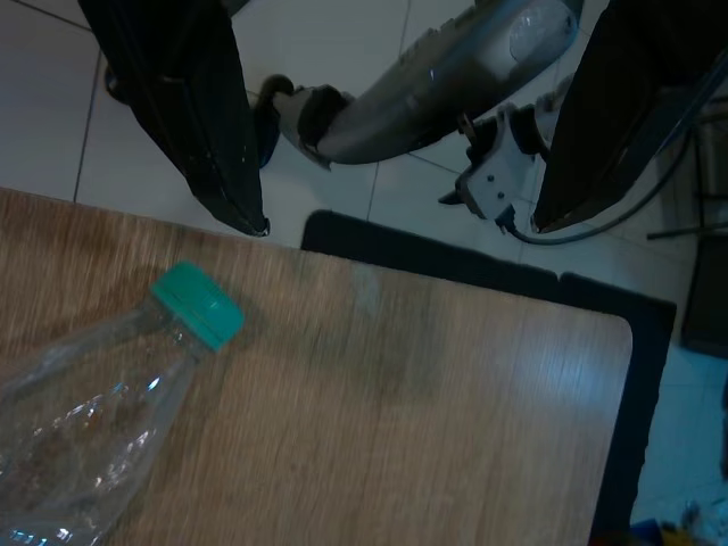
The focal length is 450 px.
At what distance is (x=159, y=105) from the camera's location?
0.07 m

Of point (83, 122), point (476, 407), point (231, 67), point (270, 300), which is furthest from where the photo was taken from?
point (83, 122)

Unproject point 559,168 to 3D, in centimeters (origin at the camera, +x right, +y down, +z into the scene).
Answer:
(4.3, -2.4, 9.8)

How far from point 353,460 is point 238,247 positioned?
13.6cm

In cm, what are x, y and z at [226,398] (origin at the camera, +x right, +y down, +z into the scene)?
(-6.1, 5.2, 20.1)

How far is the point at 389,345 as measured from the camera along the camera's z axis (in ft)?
0.83

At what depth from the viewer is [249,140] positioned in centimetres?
9.6

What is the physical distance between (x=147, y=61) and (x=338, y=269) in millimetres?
168

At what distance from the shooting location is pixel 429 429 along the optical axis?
0.28 m

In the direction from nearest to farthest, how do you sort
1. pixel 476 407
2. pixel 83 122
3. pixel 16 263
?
pixel 16 263 < pixel 476 407 < pixel 83 122

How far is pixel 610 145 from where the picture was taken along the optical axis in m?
0.08

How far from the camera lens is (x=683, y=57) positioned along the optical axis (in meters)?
0.06

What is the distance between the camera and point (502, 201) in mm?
337

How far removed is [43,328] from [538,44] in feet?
1.15

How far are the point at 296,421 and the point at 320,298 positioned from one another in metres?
0.06

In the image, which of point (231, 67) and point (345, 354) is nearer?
point (231, 67)

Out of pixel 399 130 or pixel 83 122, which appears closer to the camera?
pixel 399 130

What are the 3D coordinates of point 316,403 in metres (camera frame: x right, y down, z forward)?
(-0.024, 0.063, 0.233)

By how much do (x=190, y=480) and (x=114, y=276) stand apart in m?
0.10

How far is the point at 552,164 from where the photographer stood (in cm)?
10.3

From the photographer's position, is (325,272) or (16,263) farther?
(325,272)

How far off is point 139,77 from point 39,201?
0.11m

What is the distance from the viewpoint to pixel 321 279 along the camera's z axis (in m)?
0.22
